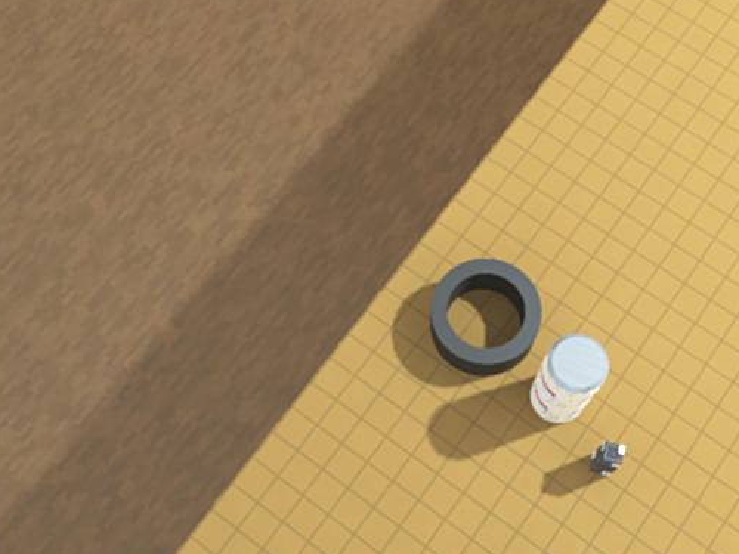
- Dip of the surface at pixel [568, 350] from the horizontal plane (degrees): 0°
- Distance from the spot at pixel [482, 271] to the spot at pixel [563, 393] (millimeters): 167mm
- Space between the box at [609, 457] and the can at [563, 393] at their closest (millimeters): 37mm
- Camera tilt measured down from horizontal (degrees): 70°
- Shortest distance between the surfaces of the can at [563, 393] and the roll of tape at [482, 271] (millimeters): 23mm
